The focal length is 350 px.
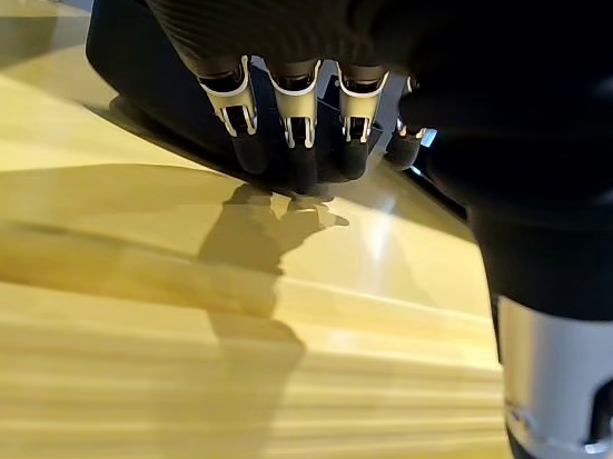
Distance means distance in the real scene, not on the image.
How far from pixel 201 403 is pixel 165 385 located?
0.01 meters

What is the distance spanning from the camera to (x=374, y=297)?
11.9cm

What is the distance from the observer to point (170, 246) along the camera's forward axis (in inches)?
3.59

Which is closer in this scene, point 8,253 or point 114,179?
point 8,253

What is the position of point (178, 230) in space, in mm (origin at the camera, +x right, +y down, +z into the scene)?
(-37, 0, 101)

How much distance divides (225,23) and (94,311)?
67 millimetres

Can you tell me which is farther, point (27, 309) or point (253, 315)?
point (253, 315)

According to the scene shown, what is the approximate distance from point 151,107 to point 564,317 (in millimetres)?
184

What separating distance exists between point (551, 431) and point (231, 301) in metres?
0.07

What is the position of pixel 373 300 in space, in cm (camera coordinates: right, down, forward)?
(2.3, 2.5, 11.7)

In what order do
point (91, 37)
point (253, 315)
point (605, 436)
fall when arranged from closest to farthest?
point (605, 436)
point (253, 315)
point (91, 37)

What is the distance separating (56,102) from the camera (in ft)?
0.49

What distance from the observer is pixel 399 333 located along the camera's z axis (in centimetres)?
11.0

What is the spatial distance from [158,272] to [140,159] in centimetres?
7.5

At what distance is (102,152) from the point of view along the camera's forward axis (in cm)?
13.0

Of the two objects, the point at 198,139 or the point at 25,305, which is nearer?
the point at 25,305

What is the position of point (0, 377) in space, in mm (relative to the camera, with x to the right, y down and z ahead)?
(-57, 28, 66)

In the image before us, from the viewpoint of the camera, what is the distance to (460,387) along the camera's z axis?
0.381 ft

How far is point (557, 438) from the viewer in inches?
2.49

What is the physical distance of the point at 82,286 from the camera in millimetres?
78

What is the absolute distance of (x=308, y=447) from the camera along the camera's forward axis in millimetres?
104

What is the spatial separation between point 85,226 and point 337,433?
0.09m

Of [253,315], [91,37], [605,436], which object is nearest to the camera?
[605,436]
